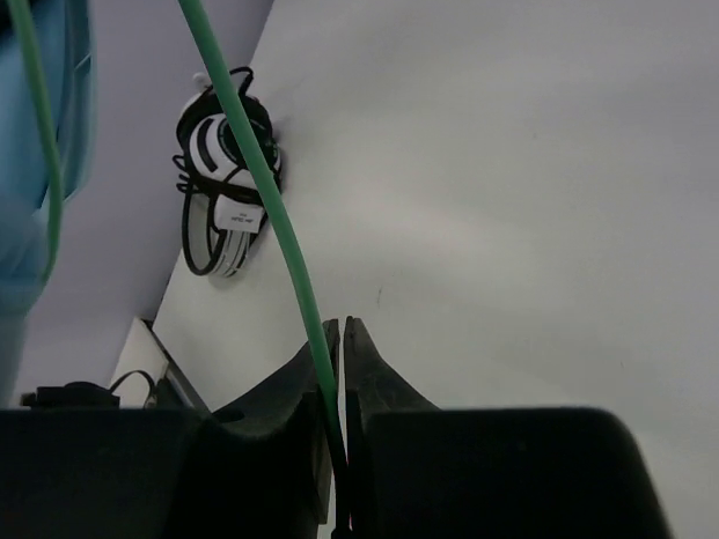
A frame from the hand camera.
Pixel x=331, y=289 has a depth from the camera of 37.5cm.
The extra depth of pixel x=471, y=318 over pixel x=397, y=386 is 17.9cm.
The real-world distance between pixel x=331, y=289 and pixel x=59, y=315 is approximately 51.1cm.
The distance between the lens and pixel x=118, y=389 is 69.5cm.
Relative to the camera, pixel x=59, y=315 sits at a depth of 66.5cm.
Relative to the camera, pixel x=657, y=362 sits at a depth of 19.2cm.
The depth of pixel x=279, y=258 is 44.9cm.
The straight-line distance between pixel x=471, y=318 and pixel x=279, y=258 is 23.5cm.
